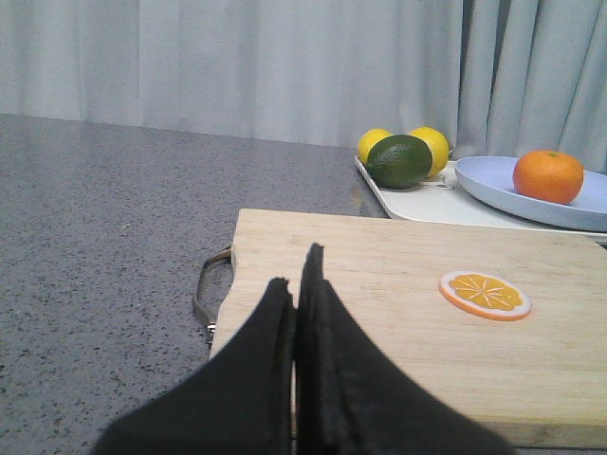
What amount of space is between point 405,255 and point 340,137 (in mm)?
442

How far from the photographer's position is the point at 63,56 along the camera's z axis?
69.7cm

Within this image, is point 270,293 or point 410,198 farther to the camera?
point 410,198

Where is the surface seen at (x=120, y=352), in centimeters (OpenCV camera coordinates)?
(-9.7, 7.7, 24.8)

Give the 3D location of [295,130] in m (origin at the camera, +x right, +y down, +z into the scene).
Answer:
(-0.015, -0.127, 0.771)

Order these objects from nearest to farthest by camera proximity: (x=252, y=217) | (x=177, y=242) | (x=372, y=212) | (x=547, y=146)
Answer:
(x=177, y=242), (x=252, y=217), (x=372, y=212), (x=547, y=146)

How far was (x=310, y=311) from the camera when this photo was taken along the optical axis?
0.351 feet

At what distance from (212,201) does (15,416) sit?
29.3 centimetres

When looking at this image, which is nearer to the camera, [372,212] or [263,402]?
[263,402]

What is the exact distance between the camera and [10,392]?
0.21 m

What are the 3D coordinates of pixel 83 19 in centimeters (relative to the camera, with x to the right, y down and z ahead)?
(-31.9, -27.1, 67.9)

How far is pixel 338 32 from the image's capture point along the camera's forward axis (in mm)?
717

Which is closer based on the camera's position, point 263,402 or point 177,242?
point 263,402

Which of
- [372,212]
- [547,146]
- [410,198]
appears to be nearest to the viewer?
[372,212]

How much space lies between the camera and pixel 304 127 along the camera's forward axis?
2.527 ft

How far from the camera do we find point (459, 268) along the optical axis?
1.165ft

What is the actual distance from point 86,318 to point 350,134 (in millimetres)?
576

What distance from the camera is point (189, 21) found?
69.2 centimetres

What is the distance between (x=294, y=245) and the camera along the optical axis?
0.36 m

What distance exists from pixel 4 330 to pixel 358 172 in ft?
1.56

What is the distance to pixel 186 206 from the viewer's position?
0.46m

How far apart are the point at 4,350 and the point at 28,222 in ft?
0.57

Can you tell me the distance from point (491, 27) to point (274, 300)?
2.426 ft
